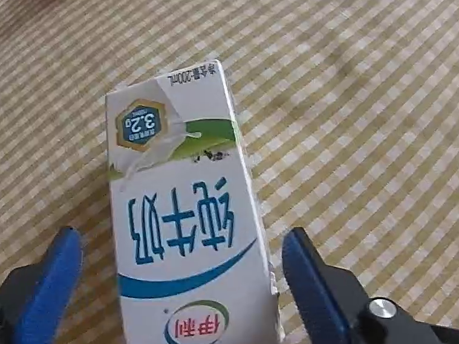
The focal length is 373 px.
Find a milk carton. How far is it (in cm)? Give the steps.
Location: (187, 218)
Endpoints: (112, 227), (256, 203)
Size in pixels = √((256 - 112)² + (227 - 203)²) = 146 px
True size ≈ 4.9 cm
Depth = focal length · true size / size in pixels = 373 · 4.9 / 146 = 12.5 cm
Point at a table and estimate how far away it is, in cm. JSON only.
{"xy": [423, 97], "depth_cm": 15.5}
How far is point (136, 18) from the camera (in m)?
0.23
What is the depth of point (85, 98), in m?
0.21
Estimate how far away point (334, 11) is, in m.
0.19
